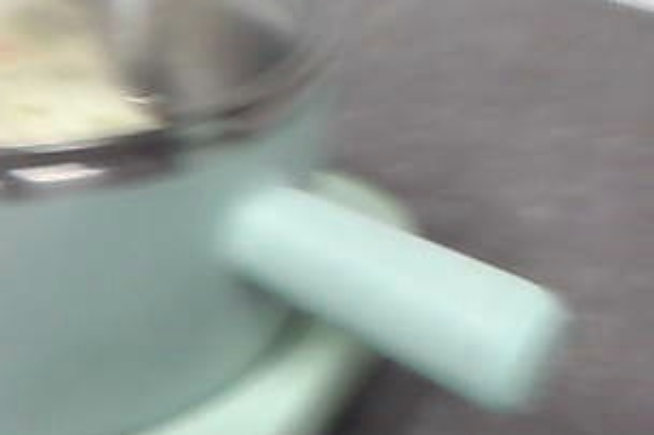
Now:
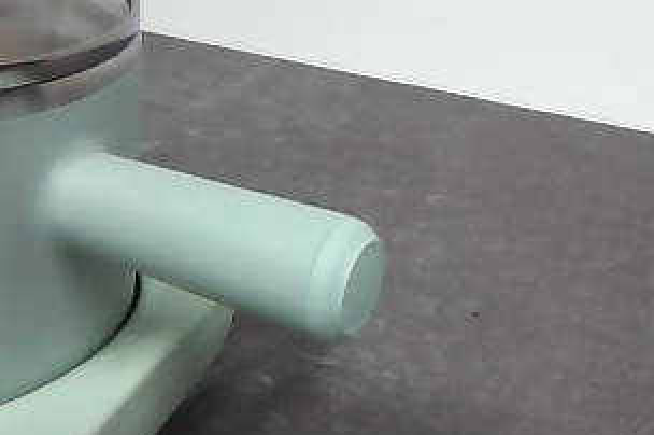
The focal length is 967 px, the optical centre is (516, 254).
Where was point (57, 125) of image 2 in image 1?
[237, 169]
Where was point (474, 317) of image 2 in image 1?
[641, 292]
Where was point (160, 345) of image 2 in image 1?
[327, 350]
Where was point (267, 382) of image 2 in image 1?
hidden
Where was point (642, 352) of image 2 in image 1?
out of view
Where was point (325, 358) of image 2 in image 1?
hidden
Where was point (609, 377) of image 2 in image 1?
out of view
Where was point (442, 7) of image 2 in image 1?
out of view
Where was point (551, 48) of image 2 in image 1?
out of view
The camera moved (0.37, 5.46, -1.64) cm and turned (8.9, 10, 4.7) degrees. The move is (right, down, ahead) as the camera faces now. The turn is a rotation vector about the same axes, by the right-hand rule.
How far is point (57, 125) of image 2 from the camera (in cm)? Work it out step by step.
Match in image 1: (237, 169)
Lens distortion: small
With the camera's turn undone = (237, 169) rotated by (-8.9, -10, -4.7) degrees = (42, 351)
Shift in y = 351 - 125 = 226 px
Pixels from centre = 351 - 254 = 97 px
Depth = (focal length · move down - pixels from centre · move ahead) / shift = (967 · 5.46 - 97 · (-1.64)) / 226 = (5279.82 - (-159.08)) / 226 = 5438.9 / 226 = 24.1 cm
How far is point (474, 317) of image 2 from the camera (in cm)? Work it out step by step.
Match in image 1: (641, 292)
Lens distortion: small
With the camera's turn undone = (641, 292) rotated by (-8.9, -10, -4.7) degrees = (481, 440)
Shift in y = 440 - 317 = 123 px
Pixels from centre = 440 - 254 = 186 px
Depth = (focal length · move down - pixels from centre · move ahead) / shift = (967 · 5.46 - 186 · (-1.64)) / 123 = (5279.82 - (-305.04)) / 123 = 5584.86 / 123 = 45.4 cm
